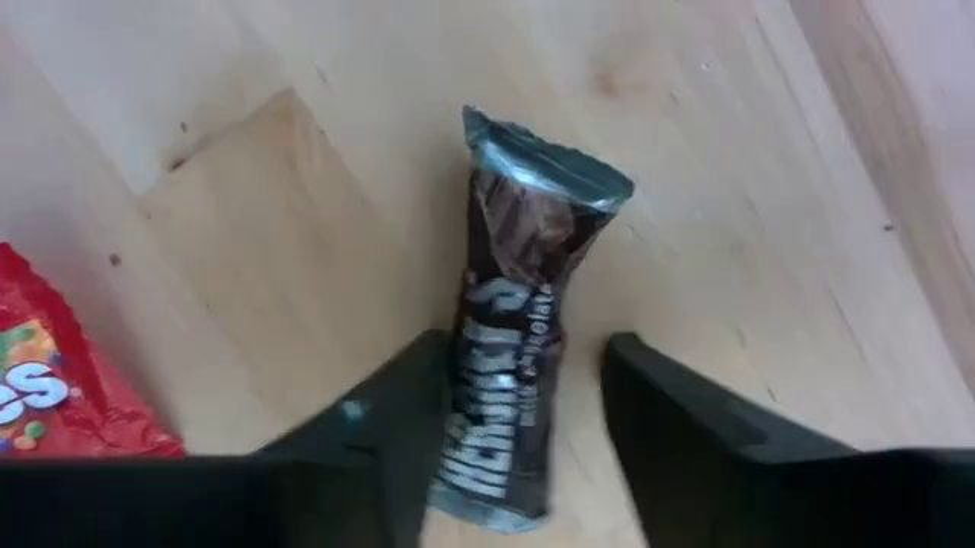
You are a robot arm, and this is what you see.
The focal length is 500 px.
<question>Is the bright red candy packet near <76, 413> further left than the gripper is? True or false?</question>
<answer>True</answer>
